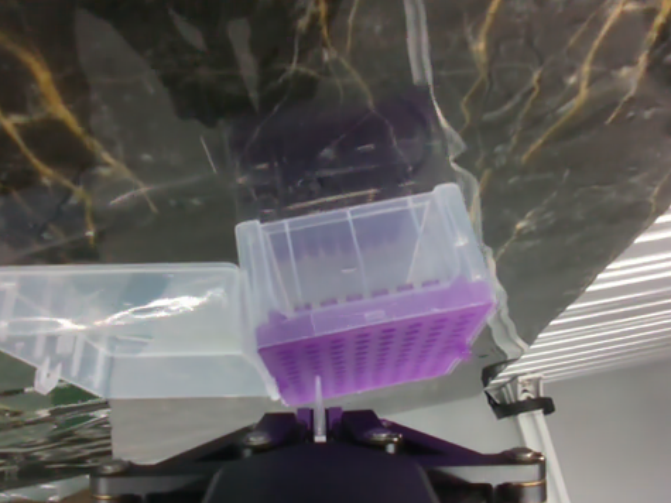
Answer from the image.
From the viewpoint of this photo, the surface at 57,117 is 14.9 cm away.
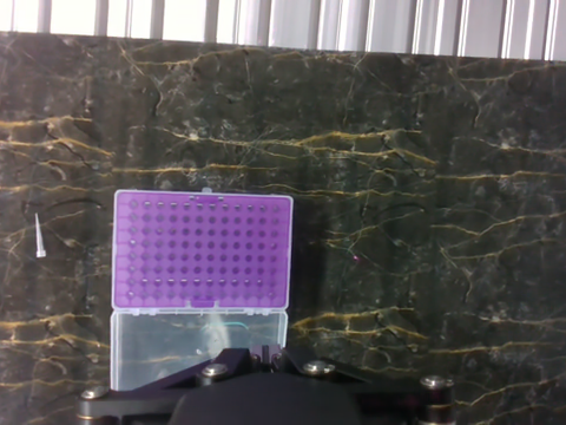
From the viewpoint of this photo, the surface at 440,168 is 43.7 cm away.
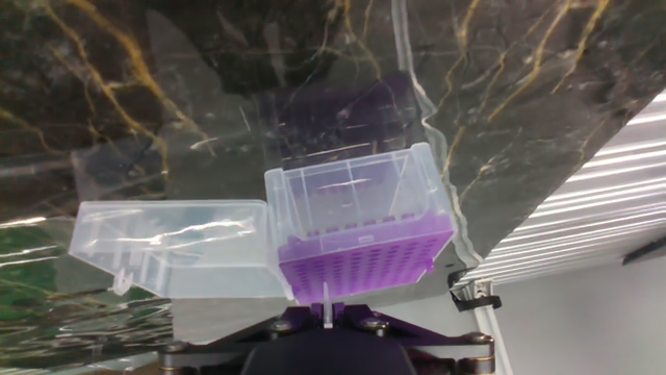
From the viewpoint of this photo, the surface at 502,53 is 16.8 cm away.
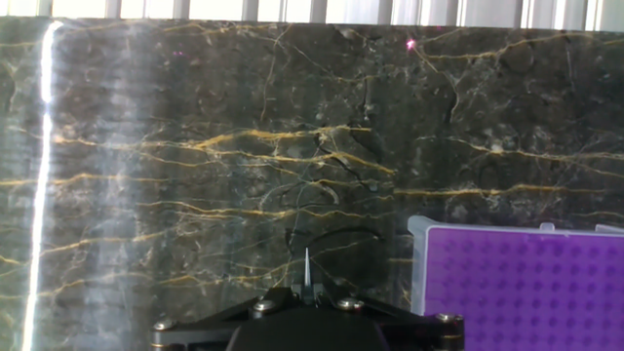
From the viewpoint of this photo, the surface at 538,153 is 26.1 cm away.
